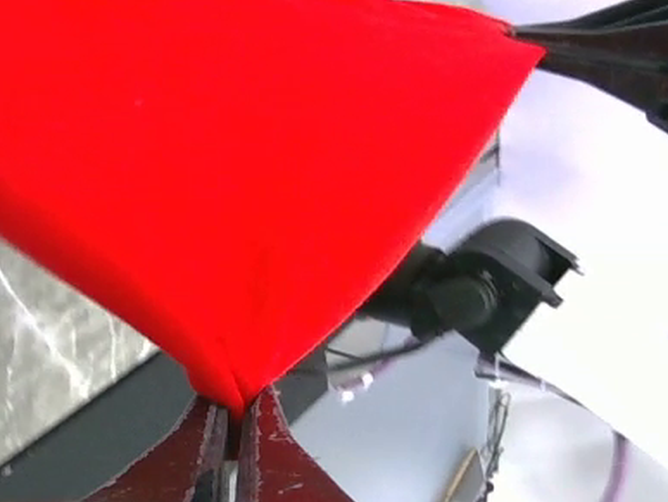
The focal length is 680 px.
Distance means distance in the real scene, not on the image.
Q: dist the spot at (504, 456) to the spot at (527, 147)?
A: Around 514 millimetres.
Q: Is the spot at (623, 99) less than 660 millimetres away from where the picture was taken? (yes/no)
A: Yes.
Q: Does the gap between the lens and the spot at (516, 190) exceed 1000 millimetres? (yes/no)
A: No.
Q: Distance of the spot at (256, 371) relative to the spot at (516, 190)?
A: Around 658 millimetres.
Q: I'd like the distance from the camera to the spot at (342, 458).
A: Around 581 millimetres.
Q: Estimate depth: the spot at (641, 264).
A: Around 721 millimetres.
